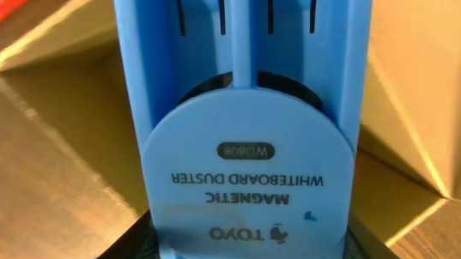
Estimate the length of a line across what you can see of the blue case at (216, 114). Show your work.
True size ≈ 5.3 cm
Endpoints: (133, 114), (359, 114)
Apparent size = 359 − 133 = 226 px
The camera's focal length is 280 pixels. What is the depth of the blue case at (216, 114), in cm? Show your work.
Depth = focal length × true size ÷ apparent size = 280 × 5.3 ÷ 226 = 6.6 cm
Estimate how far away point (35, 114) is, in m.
0.119
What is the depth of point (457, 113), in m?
0.174
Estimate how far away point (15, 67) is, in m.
0.116
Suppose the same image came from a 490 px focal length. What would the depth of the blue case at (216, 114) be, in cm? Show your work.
Depth = focal length × true size ÷ apparent size = 490 × 5.3 ÷ 226 = 11.5 cm
